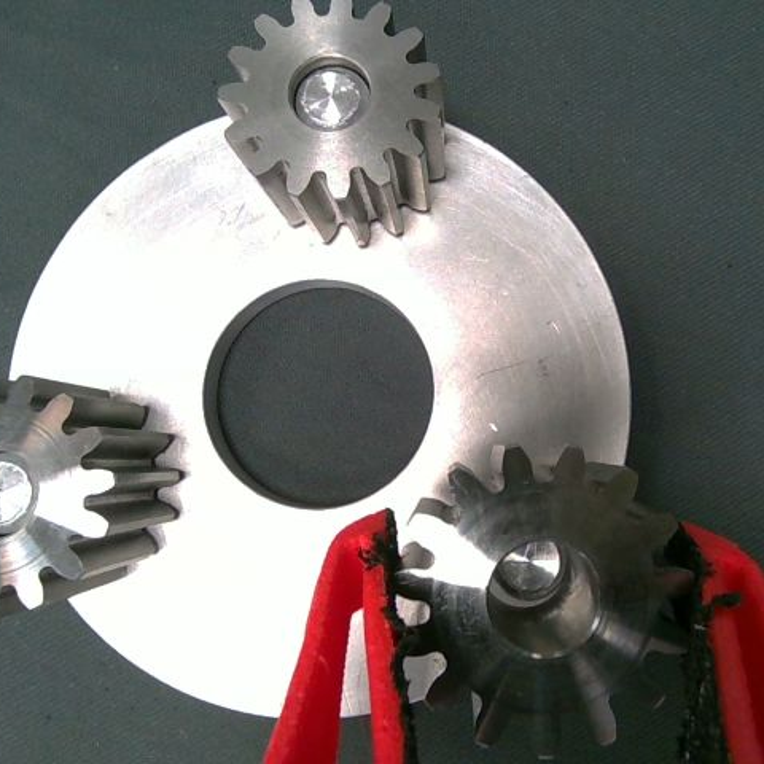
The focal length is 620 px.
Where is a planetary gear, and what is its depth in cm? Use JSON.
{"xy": [338, 128], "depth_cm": 11.3}
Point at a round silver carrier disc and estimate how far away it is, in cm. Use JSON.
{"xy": [497, 282], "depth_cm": 13.8}
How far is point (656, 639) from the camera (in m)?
0.082
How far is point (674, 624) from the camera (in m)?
0.082
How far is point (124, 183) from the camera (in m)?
0.136
